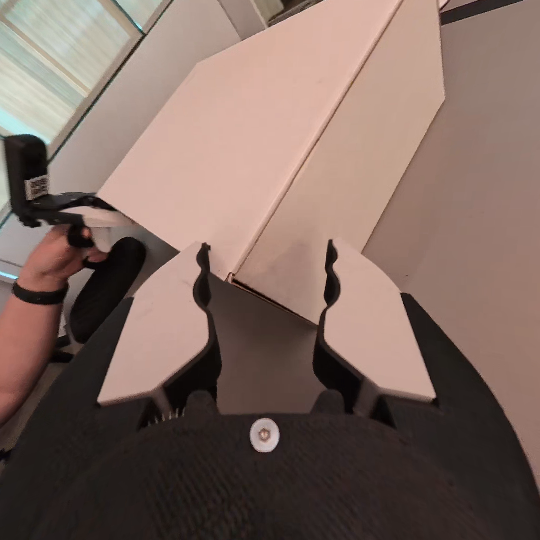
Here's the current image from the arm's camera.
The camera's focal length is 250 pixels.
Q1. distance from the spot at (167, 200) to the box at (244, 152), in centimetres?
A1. 7.6 centimetres

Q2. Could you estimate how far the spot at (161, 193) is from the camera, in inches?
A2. 8.2 inches

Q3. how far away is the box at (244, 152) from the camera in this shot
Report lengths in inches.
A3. 6.5 inches

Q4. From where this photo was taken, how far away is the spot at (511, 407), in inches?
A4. 5.1 inches

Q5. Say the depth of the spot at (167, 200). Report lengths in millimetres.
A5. 199 millimetres

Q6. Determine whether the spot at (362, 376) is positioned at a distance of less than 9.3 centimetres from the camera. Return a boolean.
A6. True

